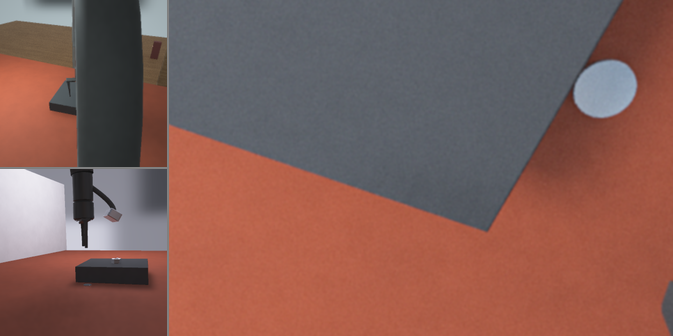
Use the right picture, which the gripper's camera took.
Verify: TCP axis passes within 40 mm of the coin.
[a] No [b] Yes
[a] No
What's the z-distance of the coin from the camera?
[a] 41 mm [b] 87 mm [c] 185 mm
[c] 185 mm
